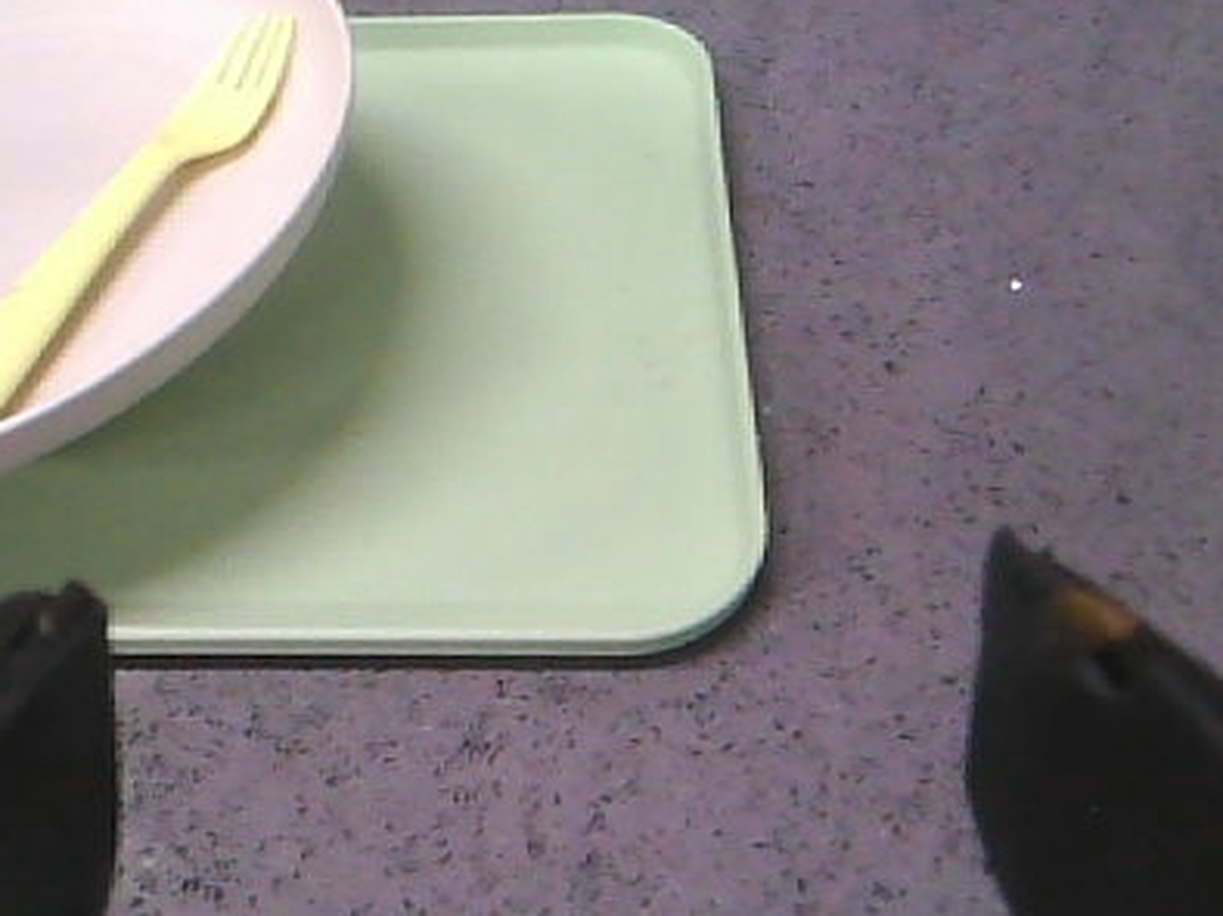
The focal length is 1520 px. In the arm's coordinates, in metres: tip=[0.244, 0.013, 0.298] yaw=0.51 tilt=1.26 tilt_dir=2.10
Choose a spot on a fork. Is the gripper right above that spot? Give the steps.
Fork: pixel (225, 104)
Going straight down, the gripper lands: below the picture
Error right in the picture: about -0.097 m
Error up in the picture: about 0.313 m
Picture right, in the arm's axes = (cos(yaw), sin(yaw)) = (cos(0.51), sin(0.51)) = (0.873, 0.488)
Picture up, in the arm's axes = (-sin(yaw), cos(yaw)) = (-0.488, 0.873)
Move = error right * picture right + error up * picture up = -0.097 * (0.873, 0.488) + 0.313 * (-0.488, 0.873) = (-0.237, 0.226) m
Target = tip + move = (0.244, 0.013) + (-0.237, 0.226) = (0.007, 0.239) m
Length of the move = sqrt((-0.237)^2 + 0.226^2) = 0.327 m
Lined up (within 0.02 m)? 0.327 >= 0.02, so no
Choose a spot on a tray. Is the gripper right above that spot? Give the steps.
Tray: pixel (467, 439)
Going straight down, the gripper lands: below the picture
Error right in the picture: about -0.027 m
Error up in the picture: about 0.211 m
Picture right, in the arm's axes = (cos(yaw), sin(yaw)) = (cos(0.51), sin(0.51)) = (0.873, 0.488)
Picture up, in the arm's axes = (-sin(yaw), cos(yaw)) = (-0.488, 0.873)
Move = error right * picture right + error up * picture up = -0.027 * (0.873, 0.488) + 0.211 * (-0.488, 0.873) = (-0.127, 0.171) m
Target = tip + move = (0.244, 0.013) + (-0.127, 0.171) = (0.117, 0.184) m
Length of the move = sqrt((-0.127)^2 + 0.171^2) = 0.213 m
Lined up (within 0.02 m)? 0.213 >= 0.02, so no
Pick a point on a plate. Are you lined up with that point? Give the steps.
Plate: pixel (72, 13)
Going straight down, the gripper lands: below the picture
Error right in the picture: about -0.153 m
Error up in the picture: about 0.367 m
Picture right, in the arm's axes = (cos(yaw), sin(yaw)) = (cos(0.51), sin(0.51)) = (0.873, 0.488)
Picture up, in the arm's axes = (-sin(yaw), cos(yaw)) = (-0.488, 0.873)
Move = error right * picture right + error up * picture up = -0.153 * (0.873, 0.488) + 0.367 * (-0.488, 0.873) = (-0.313, 0.246) m
Target = tip + move = (0.244, 0.013) + (-0.313, 0.246) = (-0.069, 0.259) m
Length of the move = sqrt((-0.313)^2 + 0.246^2) = 0.398 m
Lined up (within 0.02 m)? 0.398 >= 0.02, so no
